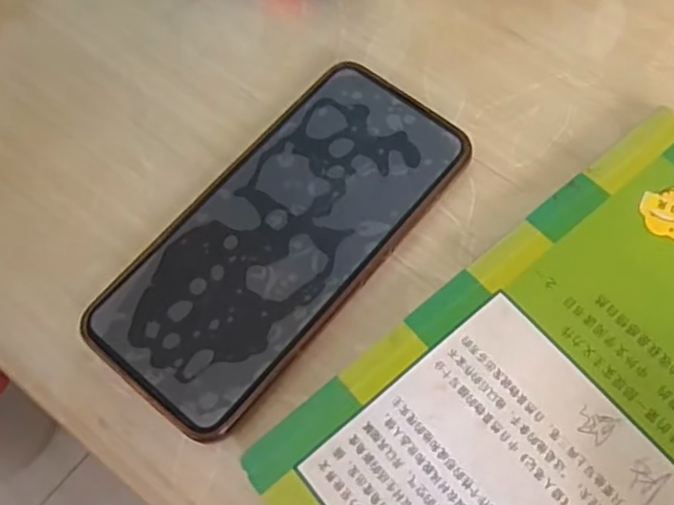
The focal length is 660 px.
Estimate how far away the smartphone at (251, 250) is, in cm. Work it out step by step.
Edge pixels: (410, 95), (140, 394)
True size parallel to the image plane ~ 15.4 cm
Size in the image = sqrt((410 - 140)**2 + (394 - 95)**2) = 403 px
Distance = focal length * true size / size in the image = 660 * 15.4 / 403 = 25.2 cm
